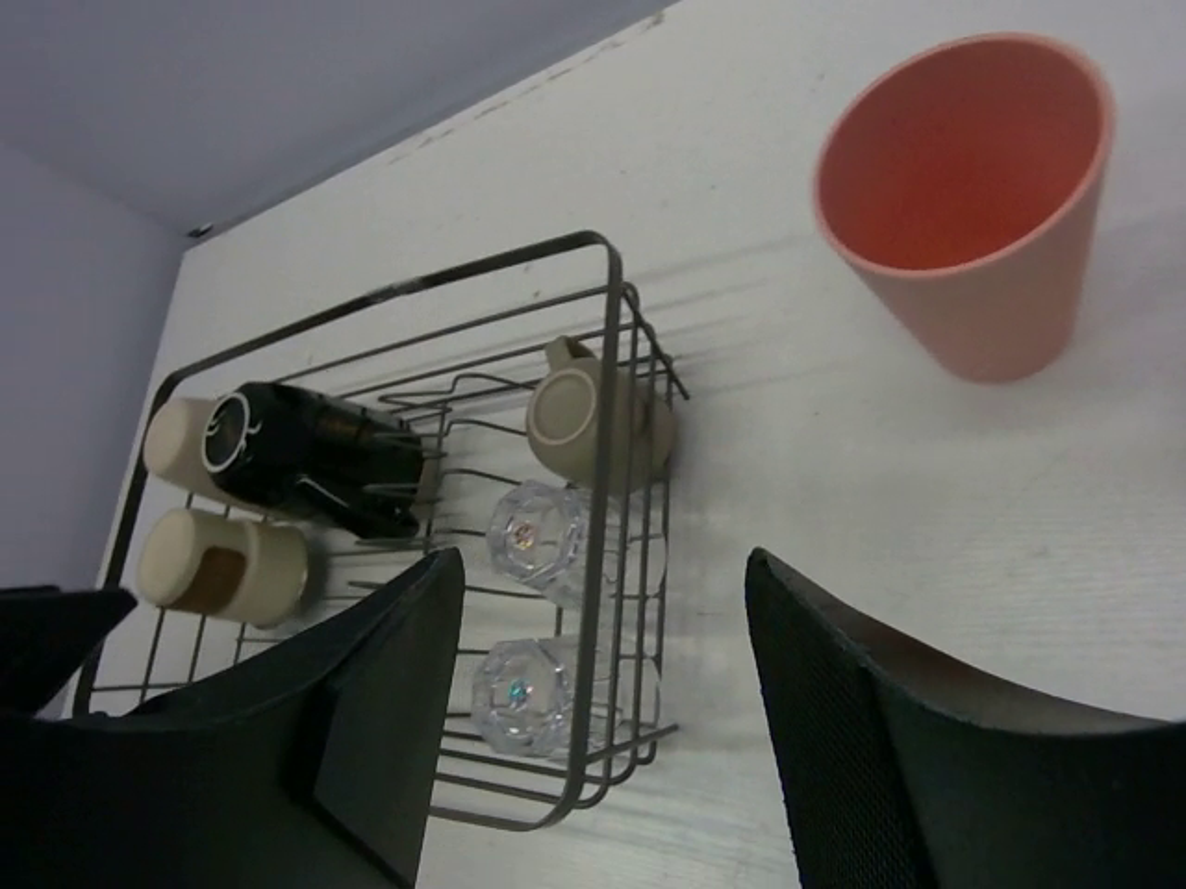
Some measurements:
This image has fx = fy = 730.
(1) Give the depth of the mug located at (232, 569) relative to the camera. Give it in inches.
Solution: Around 18.5 inches.
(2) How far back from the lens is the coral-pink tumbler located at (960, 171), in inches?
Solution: Around 11.0 inches.
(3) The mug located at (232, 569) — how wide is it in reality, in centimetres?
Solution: Around 6.5 centimetres.
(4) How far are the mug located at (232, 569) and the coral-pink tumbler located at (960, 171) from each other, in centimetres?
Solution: Around 46.4 centimetres.
